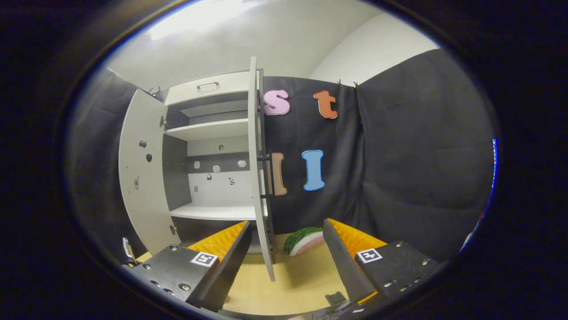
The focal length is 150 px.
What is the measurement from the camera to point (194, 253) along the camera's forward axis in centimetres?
6.6

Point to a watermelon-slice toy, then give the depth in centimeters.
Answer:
(304, 240), 68.4 centimeters

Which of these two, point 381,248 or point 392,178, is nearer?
point 381,248

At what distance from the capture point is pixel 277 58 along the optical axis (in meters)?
1.749

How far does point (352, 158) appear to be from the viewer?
1.040 meters

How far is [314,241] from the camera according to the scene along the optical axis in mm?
720

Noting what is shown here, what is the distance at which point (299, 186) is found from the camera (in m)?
0.995

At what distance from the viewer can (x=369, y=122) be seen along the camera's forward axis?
38.80 inches

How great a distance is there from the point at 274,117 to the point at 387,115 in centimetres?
85.2

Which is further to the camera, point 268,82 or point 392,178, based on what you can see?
point 268,82

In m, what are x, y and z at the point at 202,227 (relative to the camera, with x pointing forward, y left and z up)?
(0.762, 0.564, -0.496)

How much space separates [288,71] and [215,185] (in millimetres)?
2558

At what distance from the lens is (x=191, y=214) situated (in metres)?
0.550

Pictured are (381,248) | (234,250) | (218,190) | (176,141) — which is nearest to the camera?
(381,248)

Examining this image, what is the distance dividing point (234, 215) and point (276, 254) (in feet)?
1.344

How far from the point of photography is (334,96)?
3.471 ft

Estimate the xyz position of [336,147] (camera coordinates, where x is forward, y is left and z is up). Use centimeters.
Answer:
(104.6, -40.1, 14.2)

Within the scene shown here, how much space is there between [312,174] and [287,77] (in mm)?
932
